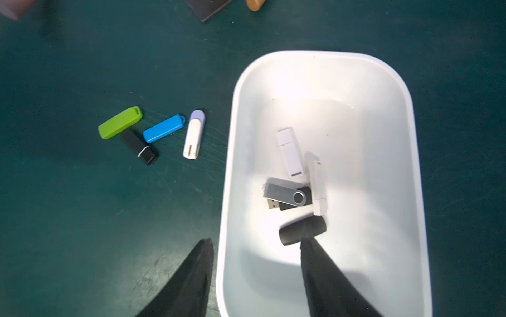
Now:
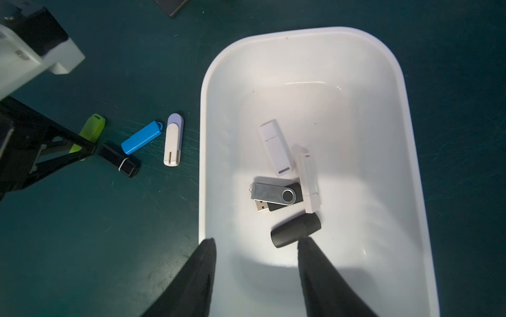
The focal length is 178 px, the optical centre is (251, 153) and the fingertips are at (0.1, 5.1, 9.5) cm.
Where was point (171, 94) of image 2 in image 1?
[197, 91]
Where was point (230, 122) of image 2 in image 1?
[250, 125]
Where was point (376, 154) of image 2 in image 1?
[381, 168]
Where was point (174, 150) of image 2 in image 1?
[194, 144]
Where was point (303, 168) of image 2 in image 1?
[314, 174]
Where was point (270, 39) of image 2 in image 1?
[298, 56]
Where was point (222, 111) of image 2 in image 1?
[247, 113]
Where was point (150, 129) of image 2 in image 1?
[172, 121]
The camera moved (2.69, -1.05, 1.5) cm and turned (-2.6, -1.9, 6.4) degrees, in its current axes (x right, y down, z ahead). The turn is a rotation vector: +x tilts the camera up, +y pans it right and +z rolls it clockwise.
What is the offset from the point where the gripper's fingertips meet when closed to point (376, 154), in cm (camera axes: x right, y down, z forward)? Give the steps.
Match in image 1: (381, 168)
Lens distortion: small
With the camera's turn undone = (381, 168) rotated by (2.6, 1.9, -6.4) degrees = (391, 145)
Disparity in x = 391 - 376 = 15 px
Pixels from centre = 391 - 251 = 140 px
Depth = (focal length × move right - pixels from centre × move ahead) / disparity = (178 × 2.69 - 140 × 1.5) / 15 = (478.82 - 210) / 15 = 268.82 / 15 = 17.9 cm
Right of the camera = (x - centre x) × depth / focal length = (376 - 251) × 17.9 / 178 = 12.6 cm
Down from the camera = (y - centre y) × depth / focal length = (154 - 153) × 17.9 / 178 = 0.1 cm
Offset = (right, down, depth) - fingertips = (12.6, 0.1, 17.9) - (0.1, 5.1, 9.5) = (12.5, -5.0, 8.4) cm
If I closed now, would that point be between the fingertips? no
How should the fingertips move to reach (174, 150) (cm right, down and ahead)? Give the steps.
Match in image 1: (194, 144)
Lens distortion: small
With the camera's turn undone = (194, 144) rotated by (2.6, 1.9, -6.4) degrees = (199, 142)
Disparity in x = 199 - 174 = 25 px
Pixels from centre = 199 - 251 = -52 px
Depth = (focal length × move right - pixels from centre × move ahead) / disparity = (178 × 2.69 - (-52) × 1.5) / 25 = (478.82 - (-78)) / 25 = 556.82 / 25 = 22.3 cm
Right of the camera = (x - centre x) × depth / focal length = (174 - 251) × 22.3 / 178 = -9.6 cm
Down from the camera = (y - centre y) × depth / focal length = (150 - 153) × 22.3 / 178 = -0.4 cm
Offset = (right, down, depth) - fingertips = (-9.6, -0.4, 22.3) - (0.1, 5.1, 9.5) = (-9.7, -5.5, 12.8) cm
If I closed now, would that point be between the fingertips? no
